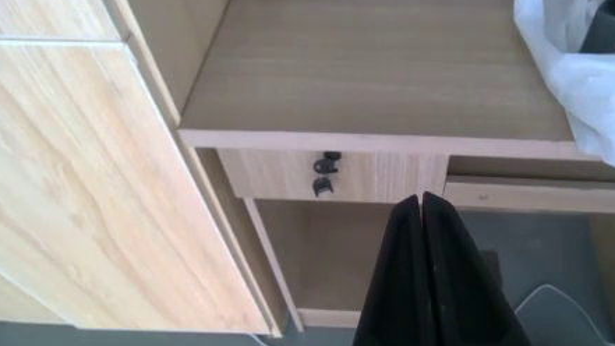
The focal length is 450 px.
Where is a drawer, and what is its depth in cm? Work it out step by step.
Location: (380, 177)
Edge pixels: (227, 173), (443, 179)
Span in the image = sqrt((443 - 227)^2 + (179 - 173)^2) = 216 px
Actual span ≈ 29.5 cm
Depth = focal length * actual span / span in the image = 450 * 29.5 / 216 = 61.5 cm
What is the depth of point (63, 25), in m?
0.438
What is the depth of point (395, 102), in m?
0.562
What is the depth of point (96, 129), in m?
0.548
